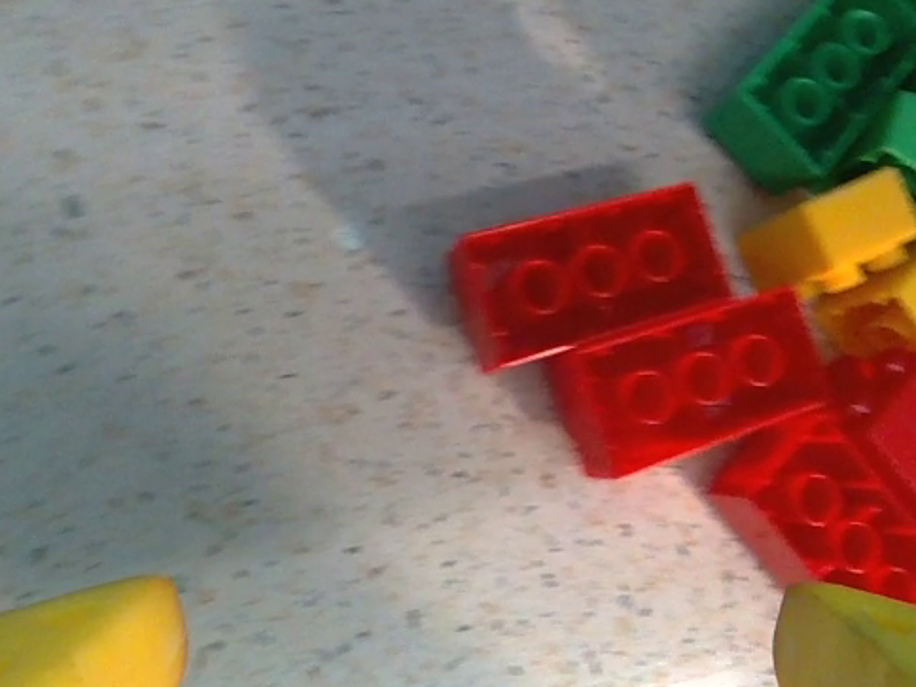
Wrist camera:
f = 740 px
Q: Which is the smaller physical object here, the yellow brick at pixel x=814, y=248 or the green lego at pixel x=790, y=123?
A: The yellow brick.
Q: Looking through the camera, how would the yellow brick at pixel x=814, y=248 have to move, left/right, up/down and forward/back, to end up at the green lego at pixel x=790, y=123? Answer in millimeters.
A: Left: 1 mm; up: 35 mm; forward: 12 mm.
